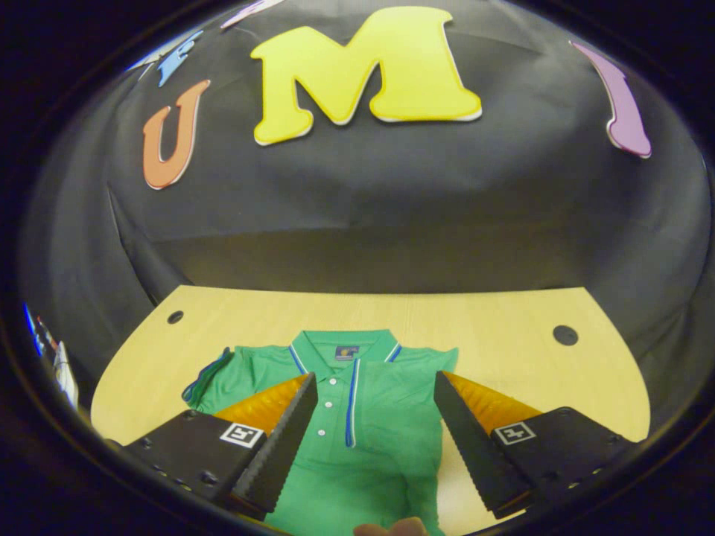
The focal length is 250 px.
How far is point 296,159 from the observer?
1.096 feet

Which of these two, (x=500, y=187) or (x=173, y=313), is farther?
(x=173, y=313)

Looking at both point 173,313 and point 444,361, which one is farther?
point 173,313

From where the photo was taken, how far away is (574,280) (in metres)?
0.363

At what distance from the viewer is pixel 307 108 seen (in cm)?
28.2

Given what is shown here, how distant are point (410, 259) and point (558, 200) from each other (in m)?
0.288

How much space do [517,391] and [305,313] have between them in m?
0.413

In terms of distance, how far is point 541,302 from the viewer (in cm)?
38.5

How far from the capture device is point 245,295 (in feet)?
1.795

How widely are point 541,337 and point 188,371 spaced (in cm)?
66.2

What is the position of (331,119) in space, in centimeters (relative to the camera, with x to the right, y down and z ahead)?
(-4.4, -24.9, 28.6)

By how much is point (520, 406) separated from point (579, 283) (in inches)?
20.33

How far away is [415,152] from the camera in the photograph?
28.7 centimetres

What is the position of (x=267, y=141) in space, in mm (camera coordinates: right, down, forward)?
(-155, -238, 325)

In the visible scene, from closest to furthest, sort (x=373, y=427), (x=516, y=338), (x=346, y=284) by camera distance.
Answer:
(x=373, y=427)
(x=516, y=338)
(x=346, y=284)

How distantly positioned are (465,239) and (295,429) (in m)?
0.370

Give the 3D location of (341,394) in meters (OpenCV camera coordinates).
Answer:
(-0.026, 0.200, 0.290)

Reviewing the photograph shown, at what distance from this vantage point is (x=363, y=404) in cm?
27.0

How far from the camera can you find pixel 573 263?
0.335 meters

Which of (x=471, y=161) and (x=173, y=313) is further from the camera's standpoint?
(x=173, y=313)

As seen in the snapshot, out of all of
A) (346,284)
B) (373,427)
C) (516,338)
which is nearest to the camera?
(373,427)

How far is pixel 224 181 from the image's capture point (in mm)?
380

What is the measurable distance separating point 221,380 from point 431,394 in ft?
1.072
